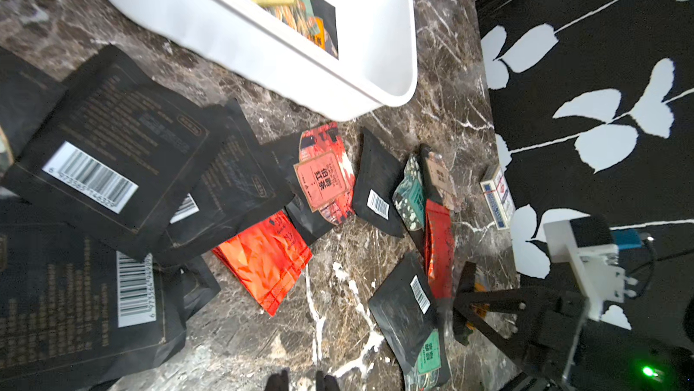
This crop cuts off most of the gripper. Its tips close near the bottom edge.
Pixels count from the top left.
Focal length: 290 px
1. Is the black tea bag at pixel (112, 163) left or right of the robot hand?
left
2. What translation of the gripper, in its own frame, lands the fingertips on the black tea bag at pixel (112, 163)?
left 0.097 m, up 0.048 m, forward 0.078 m
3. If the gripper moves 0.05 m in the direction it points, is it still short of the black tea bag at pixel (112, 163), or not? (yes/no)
yes
